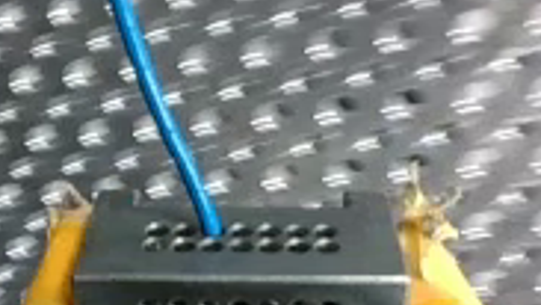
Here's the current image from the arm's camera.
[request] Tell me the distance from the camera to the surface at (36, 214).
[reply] From where the picture was taken, the surface at (36, 214) is about 0.305 metres away.
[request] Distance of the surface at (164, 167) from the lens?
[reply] From the viewpoint of this photo, the surface at (164, 167) is 0.286 metres away.
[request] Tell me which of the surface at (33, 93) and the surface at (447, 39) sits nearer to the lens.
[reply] Comparing the surface at (33, 93) with the surface at (447, 39), the nearer to the camera is the surface at (447, 39).
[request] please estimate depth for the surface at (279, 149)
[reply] The surface at (279, 149) lies at roughly 0.274 metres from the camera.
